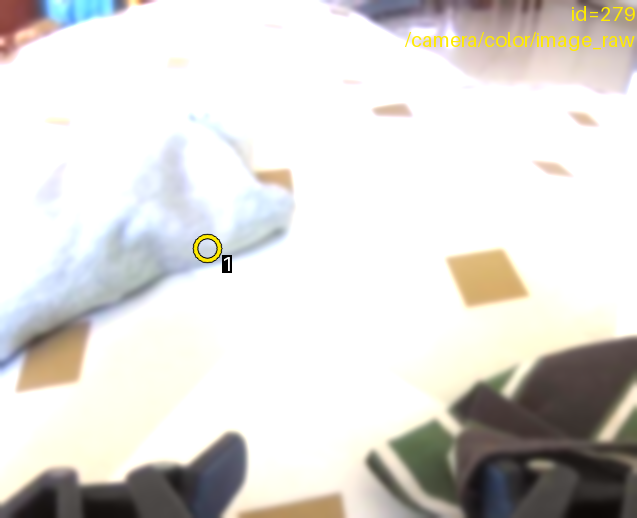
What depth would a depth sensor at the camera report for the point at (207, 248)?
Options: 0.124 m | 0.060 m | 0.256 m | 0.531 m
0.256 m
